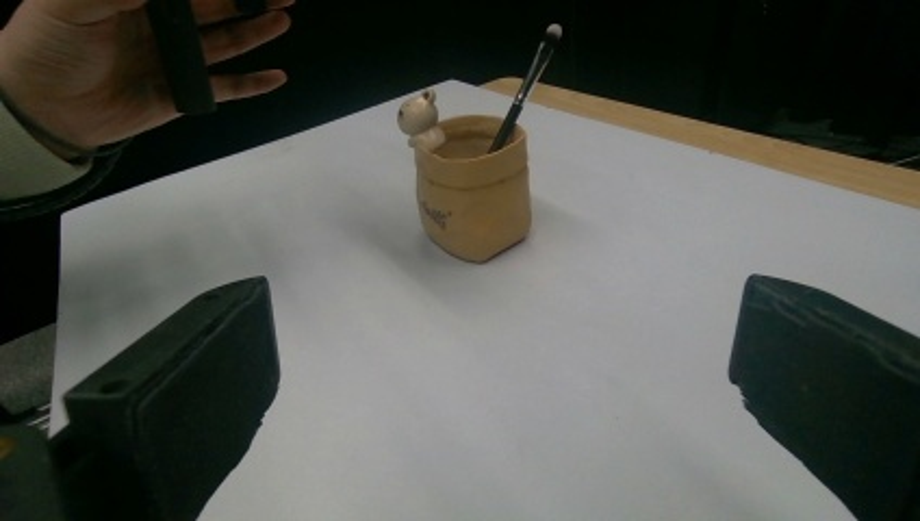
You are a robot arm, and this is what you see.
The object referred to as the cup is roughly 10 cm long.
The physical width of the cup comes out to 7 cm.
